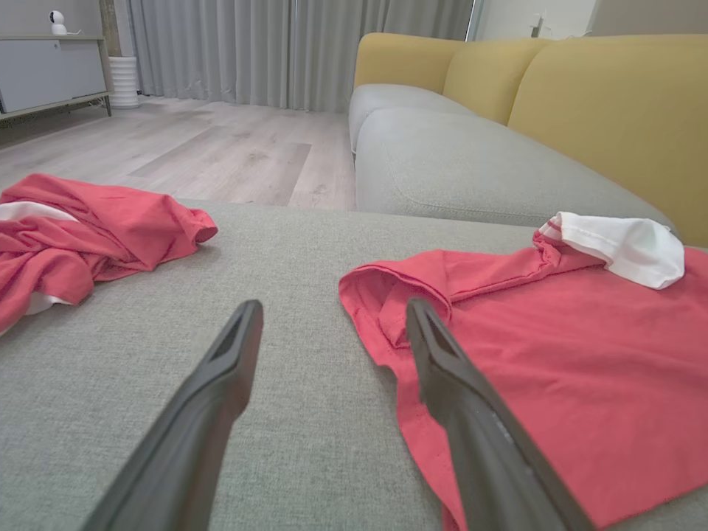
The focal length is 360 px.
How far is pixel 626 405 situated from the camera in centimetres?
20.8

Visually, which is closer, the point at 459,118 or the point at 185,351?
the point at 185,351

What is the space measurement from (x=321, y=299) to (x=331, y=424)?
0.10m

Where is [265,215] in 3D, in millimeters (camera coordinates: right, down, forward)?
(-101, -57, 408)

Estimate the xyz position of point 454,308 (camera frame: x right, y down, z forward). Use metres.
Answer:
(0.071, 0.031, 0.259)

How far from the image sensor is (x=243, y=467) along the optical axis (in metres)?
0.16

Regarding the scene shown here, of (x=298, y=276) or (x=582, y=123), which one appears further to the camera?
(x=582, y=123)

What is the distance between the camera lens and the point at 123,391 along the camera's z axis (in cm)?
18.2

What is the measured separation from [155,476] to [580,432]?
21.3 cm

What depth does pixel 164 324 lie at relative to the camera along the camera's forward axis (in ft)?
0.74

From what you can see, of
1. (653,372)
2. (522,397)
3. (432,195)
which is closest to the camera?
(522,397)

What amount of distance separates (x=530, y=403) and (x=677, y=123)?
873 millimetres

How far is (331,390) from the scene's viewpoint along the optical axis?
19.9cm

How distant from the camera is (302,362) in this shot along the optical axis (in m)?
0.21

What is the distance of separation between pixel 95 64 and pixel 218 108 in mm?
1021

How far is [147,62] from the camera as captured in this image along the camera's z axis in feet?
10.82

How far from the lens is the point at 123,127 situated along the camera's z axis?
2.23 meters

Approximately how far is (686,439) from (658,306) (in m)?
0.13

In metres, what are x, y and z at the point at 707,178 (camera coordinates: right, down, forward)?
(0.653, -0.162, 0.678)

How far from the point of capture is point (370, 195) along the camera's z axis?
86.5cm

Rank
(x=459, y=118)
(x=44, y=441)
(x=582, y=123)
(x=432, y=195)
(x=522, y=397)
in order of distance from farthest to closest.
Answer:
(x=459, y=118)
(x=582, y=123)
(x=432, y=195)
(x=522, y=397)
(x=44, y=441)

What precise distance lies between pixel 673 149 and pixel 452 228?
0.66 meters

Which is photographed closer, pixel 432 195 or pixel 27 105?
pixel 432 195
